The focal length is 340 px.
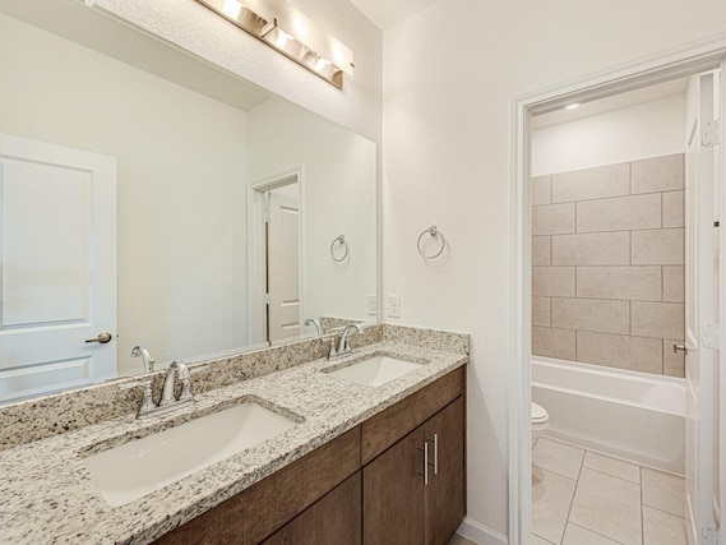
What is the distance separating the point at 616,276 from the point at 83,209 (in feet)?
10.8

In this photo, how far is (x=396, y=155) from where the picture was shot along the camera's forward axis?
6.15ft

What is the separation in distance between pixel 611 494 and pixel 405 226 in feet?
6.23

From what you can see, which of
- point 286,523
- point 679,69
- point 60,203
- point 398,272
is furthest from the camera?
point 398,272

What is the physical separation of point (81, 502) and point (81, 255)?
654 millimetres

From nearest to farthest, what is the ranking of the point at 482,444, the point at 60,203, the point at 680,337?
the point at 60,203 → the point at 482,444 → the point at 680,337

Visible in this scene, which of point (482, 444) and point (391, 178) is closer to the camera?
point (482, 444)

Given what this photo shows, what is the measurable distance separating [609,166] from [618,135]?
24cm

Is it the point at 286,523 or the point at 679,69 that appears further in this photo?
the point at 679,69

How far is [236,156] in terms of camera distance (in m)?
1.33

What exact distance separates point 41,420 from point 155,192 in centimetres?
70

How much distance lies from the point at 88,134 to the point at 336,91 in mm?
1070

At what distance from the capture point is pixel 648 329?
98.9 inches

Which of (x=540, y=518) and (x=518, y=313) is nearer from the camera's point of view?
(x=518, y=313)

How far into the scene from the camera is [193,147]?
1225mm

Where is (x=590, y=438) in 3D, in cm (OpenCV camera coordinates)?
(159, 116, 231)

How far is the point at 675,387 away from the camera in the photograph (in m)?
2.38

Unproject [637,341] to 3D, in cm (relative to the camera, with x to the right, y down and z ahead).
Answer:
(214, 54, 255)

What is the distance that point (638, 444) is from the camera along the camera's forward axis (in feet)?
6.93

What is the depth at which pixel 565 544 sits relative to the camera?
60.4 inches

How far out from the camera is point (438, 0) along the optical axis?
5.57 feet

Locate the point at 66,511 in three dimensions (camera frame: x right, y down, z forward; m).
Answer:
(-0.50, 0.41, 0.60)

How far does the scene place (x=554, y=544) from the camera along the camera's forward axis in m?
1.54
